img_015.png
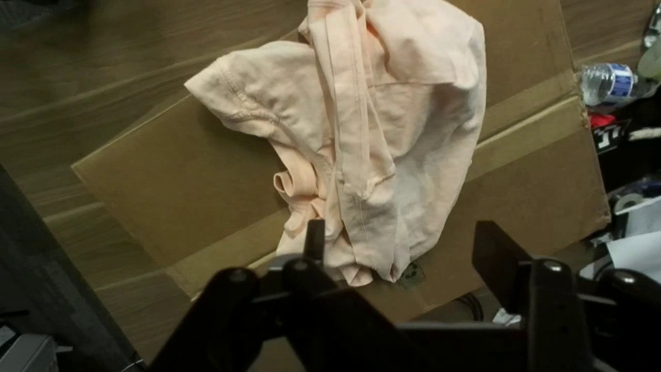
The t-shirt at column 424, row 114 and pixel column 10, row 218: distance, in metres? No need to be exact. 1.72
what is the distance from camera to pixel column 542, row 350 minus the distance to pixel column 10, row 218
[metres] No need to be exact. -1.35
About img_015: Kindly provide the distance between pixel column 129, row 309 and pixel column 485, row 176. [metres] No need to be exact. 0.72
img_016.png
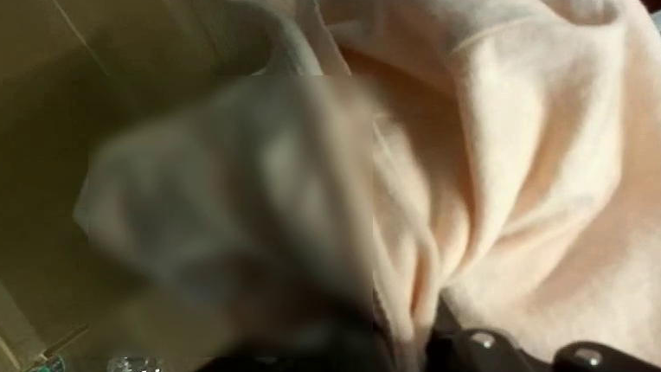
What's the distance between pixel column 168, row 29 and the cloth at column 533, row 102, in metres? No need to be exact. 0.49
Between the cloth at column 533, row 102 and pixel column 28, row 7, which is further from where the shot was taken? pixel column 28, row 7
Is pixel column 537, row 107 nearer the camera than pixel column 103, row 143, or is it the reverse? pixel column 537, row 107
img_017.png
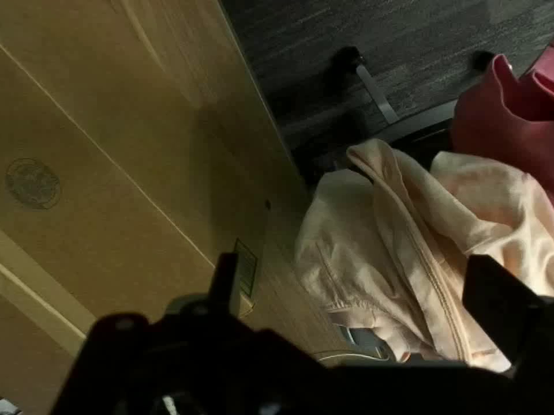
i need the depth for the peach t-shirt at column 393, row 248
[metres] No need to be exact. 0.33
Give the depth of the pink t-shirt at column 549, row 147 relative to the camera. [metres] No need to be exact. 0.30
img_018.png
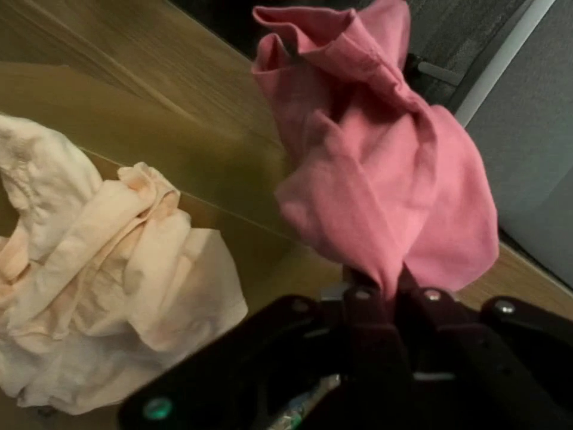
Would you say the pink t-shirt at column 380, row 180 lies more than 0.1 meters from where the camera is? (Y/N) Y
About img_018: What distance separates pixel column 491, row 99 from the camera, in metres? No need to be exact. 0.22
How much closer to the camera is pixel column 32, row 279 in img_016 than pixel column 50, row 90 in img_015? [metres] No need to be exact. 0.16
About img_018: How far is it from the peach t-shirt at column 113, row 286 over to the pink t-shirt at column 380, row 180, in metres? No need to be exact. 0.25
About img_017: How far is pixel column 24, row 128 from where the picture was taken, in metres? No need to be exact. 0.36
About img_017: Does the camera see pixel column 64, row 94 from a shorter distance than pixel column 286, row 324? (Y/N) Y
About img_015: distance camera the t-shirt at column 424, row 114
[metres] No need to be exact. 0.30
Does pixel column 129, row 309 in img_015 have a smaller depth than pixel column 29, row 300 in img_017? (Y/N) N
